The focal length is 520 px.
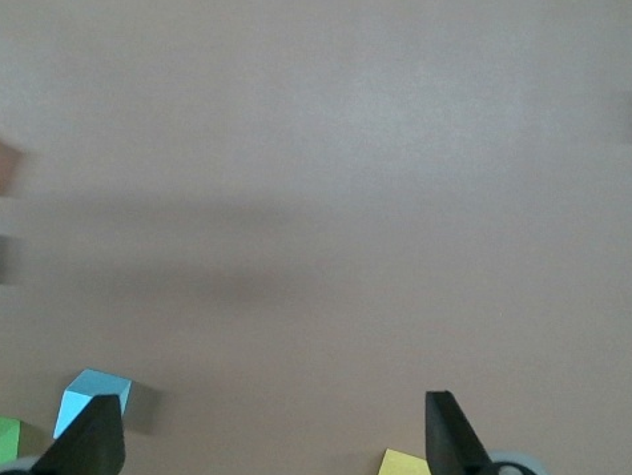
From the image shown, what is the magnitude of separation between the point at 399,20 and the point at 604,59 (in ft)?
0.78

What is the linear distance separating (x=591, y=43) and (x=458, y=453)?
1.972 feet

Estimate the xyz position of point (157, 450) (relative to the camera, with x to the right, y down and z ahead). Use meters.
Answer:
(-0.200, 0.268, 0.657)

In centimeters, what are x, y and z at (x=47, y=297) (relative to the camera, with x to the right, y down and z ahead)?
(-32.9, 7.3, 62.6)

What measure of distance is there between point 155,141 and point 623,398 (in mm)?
649

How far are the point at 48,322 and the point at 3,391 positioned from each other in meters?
0.11

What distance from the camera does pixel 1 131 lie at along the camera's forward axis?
59.4cm

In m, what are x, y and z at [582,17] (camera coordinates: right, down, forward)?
(0.302, -0.249, 0.572)

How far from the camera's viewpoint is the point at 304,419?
2.131 feet

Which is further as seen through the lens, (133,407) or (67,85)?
(133,407)

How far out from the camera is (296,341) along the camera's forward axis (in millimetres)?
633

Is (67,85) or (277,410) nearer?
(67,85)

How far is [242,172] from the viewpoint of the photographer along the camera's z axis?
60.1cm

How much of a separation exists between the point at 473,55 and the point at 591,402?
44.7 centimetres

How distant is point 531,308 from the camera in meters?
0.63

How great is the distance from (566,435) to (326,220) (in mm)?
403

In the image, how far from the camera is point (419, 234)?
0.61 m

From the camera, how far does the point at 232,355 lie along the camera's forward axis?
636 millimetres

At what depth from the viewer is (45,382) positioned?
64.3cm

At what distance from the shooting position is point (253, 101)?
0.59 m
